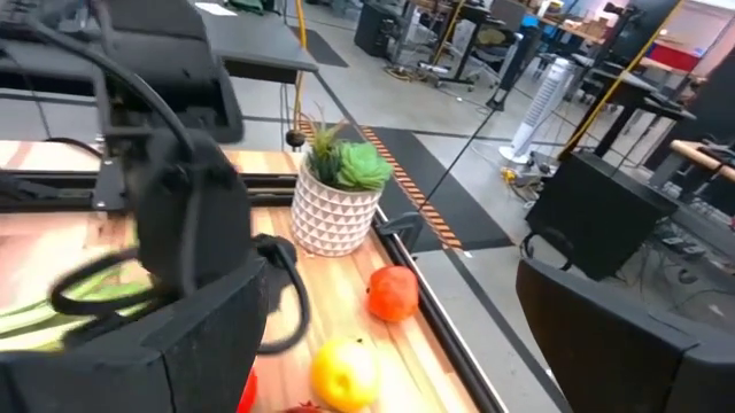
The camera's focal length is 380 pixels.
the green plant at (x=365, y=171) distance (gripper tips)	42.4 cm
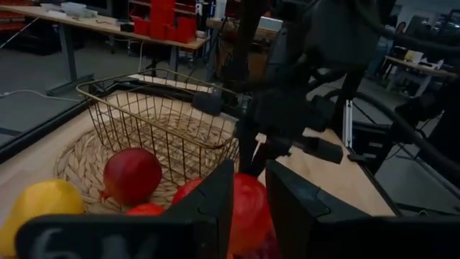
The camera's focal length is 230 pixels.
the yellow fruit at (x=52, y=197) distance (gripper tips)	27.8 cm
